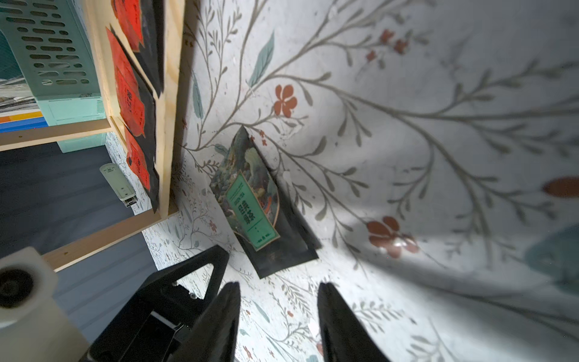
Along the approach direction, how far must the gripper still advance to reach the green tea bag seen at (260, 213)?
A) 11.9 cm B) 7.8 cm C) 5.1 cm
C) 5.1 cm
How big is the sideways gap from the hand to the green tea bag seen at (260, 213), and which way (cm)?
Left by 1.5 cm
